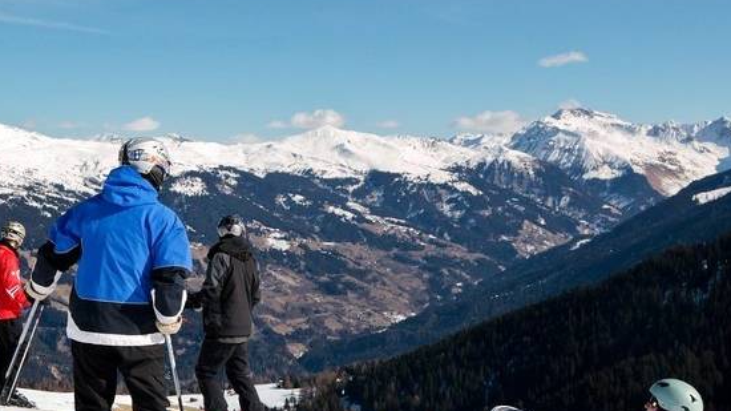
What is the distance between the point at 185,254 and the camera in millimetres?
6536

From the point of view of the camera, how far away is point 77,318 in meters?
6.46

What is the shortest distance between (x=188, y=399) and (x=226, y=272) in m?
32.8

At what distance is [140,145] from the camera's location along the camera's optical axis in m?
6.83

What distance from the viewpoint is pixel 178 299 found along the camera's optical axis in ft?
21.0

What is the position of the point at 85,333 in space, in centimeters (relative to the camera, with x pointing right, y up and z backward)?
(-227, -104, -644)

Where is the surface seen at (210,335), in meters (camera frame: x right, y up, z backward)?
(-2.35, -1.97, -12.25)

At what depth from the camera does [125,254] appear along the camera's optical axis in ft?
21.2

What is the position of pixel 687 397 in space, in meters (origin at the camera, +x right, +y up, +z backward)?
(2.72, -1.65, -7.48)

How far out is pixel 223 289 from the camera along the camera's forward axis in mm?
12379

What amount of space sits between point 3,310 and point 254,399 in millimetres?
4876

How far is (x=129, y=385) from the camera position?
6.51 metres

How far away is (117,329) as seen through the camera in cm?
642

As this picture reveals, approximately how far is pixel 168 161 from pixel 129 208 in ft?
2.09

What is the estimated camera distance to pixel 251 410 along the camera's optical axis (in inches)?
526
